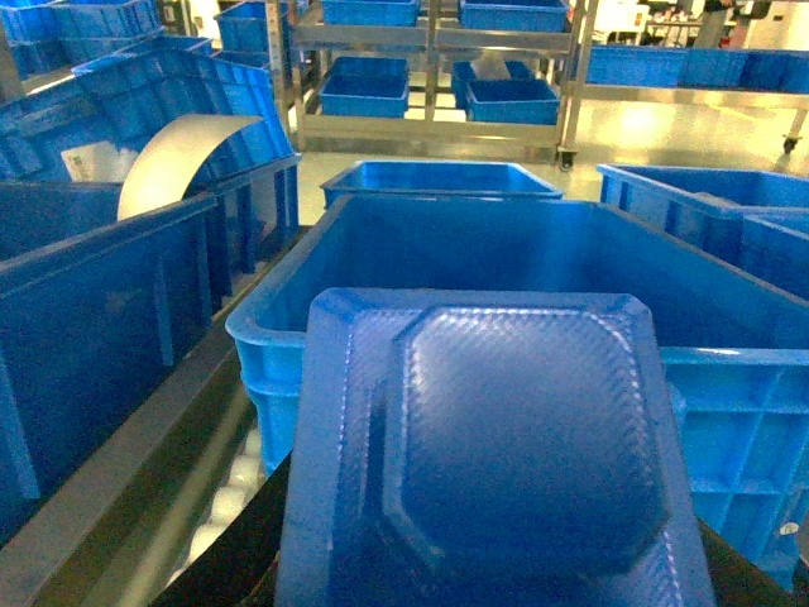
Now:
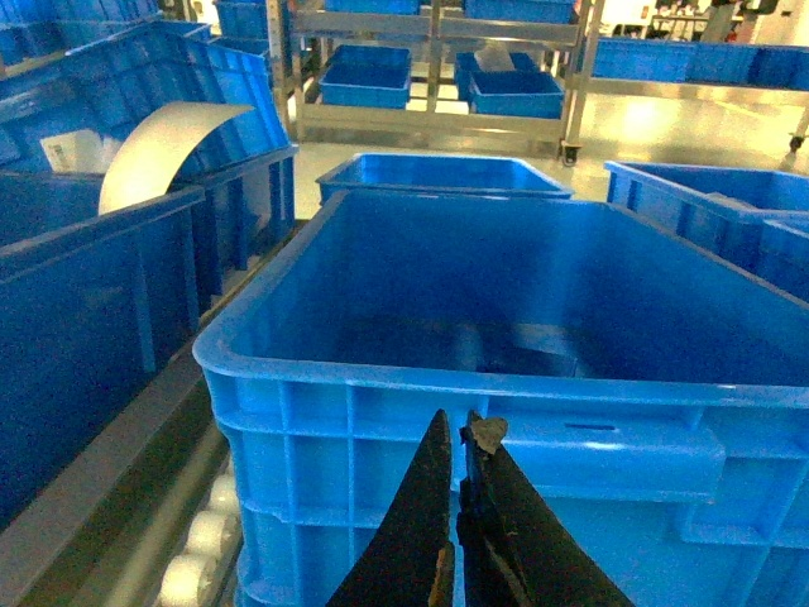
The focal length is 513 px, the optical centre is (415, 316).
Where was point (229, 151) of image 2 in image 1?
[237, 159]
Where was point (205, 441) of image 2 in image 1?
[222, 428]
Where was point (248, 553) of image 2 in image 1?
hidden
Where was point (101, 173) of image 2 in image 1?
[119, 182]
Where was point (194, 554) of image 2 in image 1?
[217, 523]
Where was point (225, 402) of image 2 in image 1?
[253, 372]
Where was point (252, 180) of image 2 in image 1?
[259, 187]
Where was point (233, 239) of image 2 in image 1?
[241, 244]
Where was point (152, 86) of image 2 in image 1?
[166, 100]
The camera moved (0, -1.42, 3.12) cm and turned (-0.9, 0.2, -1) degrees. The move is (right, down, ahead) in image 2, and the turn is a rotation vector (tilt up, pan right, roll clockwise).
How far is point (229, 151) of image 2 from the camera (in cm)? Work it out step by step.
Same point in image 1: (237, 159)
Lens distortion: small
Without the rotation = (237, 159) rotated by (0.9, -0.2, 1) degrees = (237, 147)
Parallax in x = 237 - 229 = 8 px, too small to triangulate
Depth ~ 67.3 cm
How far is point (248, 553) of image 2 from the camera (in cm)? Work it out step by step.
Same point in image 1: hidden, so can't triangulate
Depth ~ 24.2 cm
